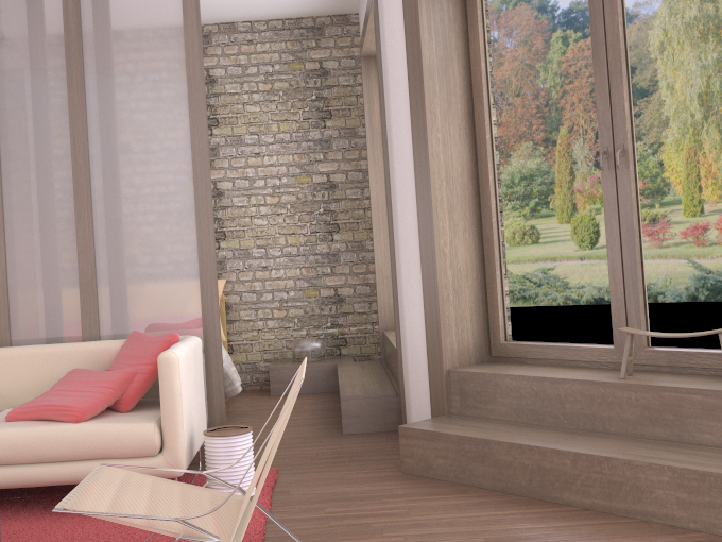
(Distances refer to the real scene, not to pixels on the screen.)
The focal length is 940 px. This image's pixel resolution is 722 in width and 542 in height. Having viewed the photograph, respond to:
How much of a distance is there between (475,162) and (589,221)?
816 mm

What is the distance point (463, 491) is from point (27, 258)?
2816 mm

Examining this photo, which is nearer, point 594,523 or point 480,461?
point 594,523

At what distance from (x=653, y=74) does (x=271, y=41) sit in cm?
435

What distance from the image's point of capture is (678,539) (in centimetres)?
368

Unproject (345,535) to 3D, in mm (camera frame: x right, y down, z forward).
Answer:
(-66, 1085, 3939)

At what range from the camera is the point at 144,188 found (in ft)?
17.6

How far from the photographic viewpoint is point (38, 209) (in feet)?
17.7

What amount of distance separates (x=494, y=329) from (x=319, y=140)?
3.38 metres

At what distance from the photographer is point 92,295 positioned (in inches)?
211

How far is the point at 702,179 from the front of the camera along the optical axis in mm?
4459

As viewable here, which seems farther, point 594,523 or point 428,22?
point 428,22

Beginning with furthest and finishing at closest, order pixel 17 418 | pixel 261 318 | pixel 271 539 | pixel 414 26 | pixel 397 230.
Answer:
pixel 261 318, pixel 397 230, pixel 414 26, pixel 17 418, pixel 271 539

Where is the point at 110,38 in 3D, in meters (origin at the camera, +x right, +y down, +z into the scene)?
(-1.46, -1.35, 5.35)

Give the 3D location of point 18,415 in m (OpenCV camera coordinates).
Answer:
(-1.67, 0.70, 4.55)

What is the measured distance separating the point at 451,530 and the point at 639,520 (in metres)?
0.76

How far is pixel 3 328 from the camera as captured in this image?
5403 mm

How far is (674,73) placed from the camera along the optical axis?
4.52 m

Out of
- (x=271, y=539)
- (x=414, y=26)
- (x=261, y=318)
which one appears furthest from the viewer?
(x=261, y=318)

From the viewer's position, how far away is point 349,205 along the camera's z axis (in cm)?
825

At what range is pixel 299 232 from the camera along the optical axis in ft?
27.0

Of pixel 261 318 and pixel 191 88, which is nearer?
pixel 191 88

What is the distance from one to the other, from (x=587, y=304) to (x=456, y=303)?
2.36ft
